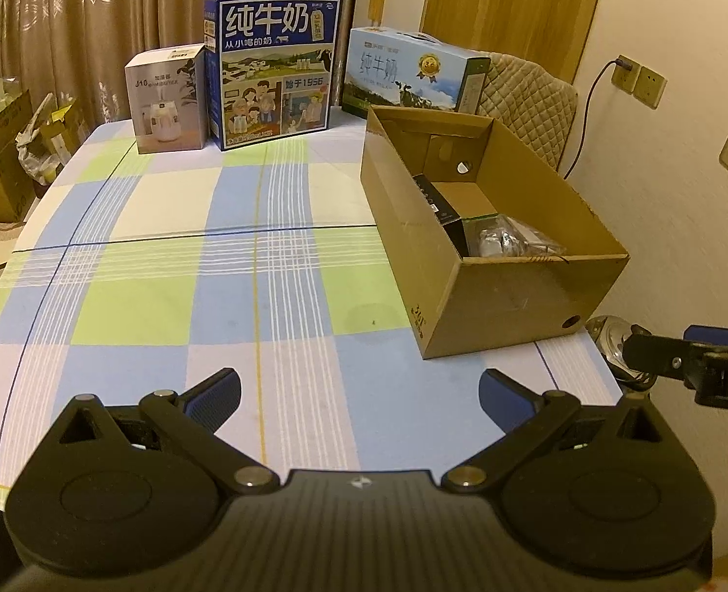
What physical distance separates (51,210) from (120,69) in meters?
1.231

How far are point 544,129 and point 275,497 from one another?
1047mm

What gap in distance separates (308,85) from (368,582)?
68.0cm

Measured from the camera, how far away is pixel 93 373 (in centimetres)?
27.8

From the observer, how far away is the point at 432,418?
0.305m

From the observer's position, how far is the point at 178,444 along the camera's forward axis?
0.222ft

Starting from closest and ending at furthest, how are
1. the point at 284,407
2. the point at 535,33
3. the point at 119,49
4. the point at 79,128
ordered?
the point at 284,407 < the point at 535,33 < the point at 79,128 < the point at 119,49

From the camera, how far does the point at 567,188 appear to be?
37.5cm

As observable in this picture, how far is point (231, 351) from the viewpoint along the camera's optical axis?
325 millimetres

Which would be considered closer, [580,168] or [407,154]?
[407,154]

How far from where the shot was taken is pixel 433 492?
0.057m

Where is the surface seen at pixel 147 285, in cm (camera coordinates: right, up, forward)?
(-24.5, 1.0, 36.3)

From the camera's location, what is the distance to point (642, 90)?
574mm

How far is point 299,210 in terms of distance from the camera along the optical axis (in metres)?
0.482

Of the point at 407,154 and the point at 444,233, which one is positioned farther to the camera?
the point at 407,154

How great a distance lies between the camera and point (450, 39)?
67.5 centimetres

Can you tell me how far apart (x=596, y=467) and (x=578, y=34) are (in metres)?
1.104

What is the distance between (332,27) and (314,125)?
197 mm

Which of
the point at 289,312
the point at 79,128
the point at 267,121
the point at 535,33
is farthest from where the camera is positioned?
the point at 79,128

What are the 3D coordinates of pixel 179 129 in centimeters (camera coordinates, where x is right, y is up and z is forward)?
(-32.1, 28.7, 52.9)

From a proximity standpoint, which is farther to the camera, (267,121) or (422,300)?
(267,121)

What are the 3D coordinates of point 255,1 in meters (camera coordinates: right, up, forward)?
(-0.164, 0.445, 0.402)

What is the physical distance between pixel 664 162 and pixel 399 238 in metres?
0.721
